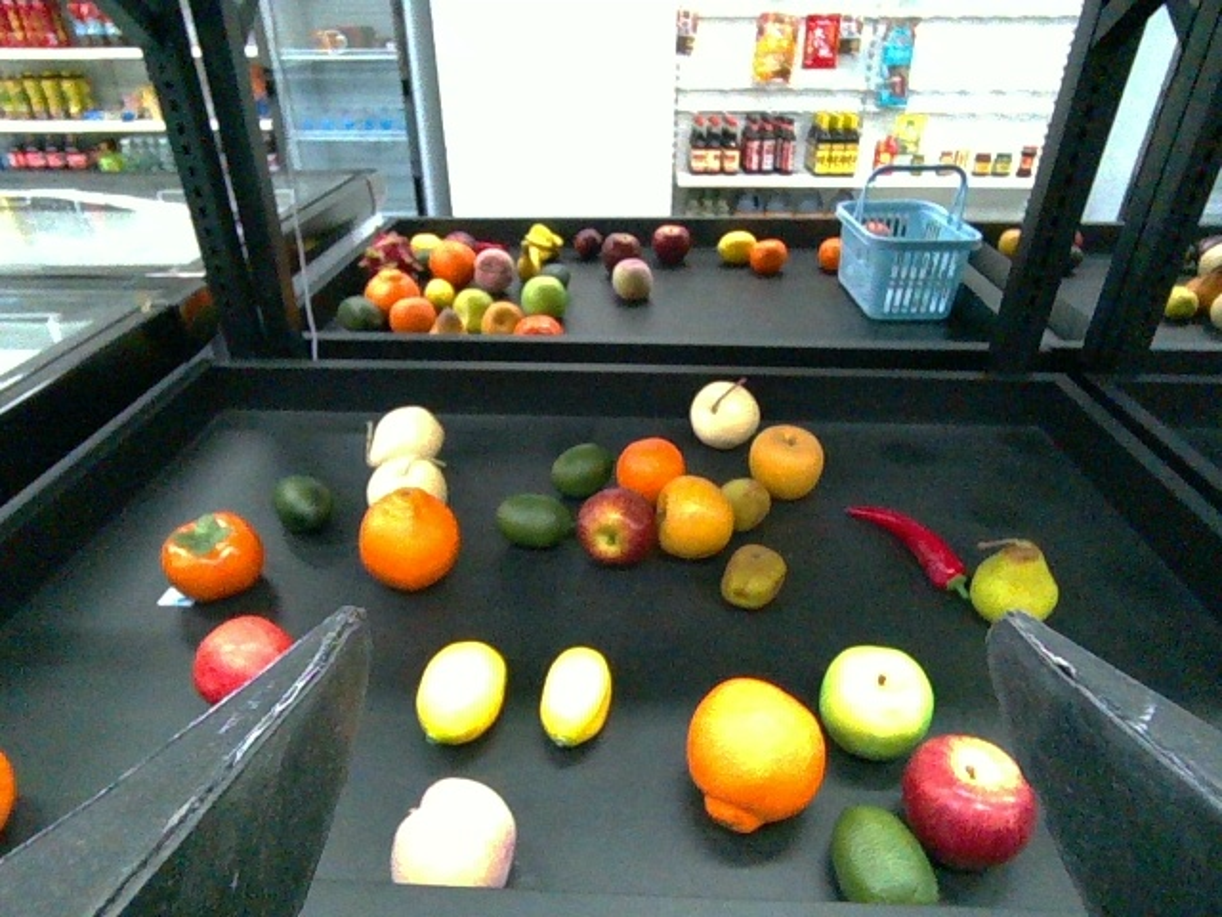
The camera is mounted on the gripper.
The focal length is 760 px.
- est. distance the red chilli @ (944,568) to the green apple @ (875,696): 23.3 centimetres.
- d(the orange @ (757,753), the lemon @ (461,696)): 22.6 centimetres.
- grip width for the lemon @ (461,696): 6.5 centimetres.
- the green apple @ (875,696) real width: 8.3 centimetres.
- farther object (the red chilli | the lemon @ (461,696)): The red chilli.
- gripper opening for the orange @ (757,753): 9.6 centimetres.
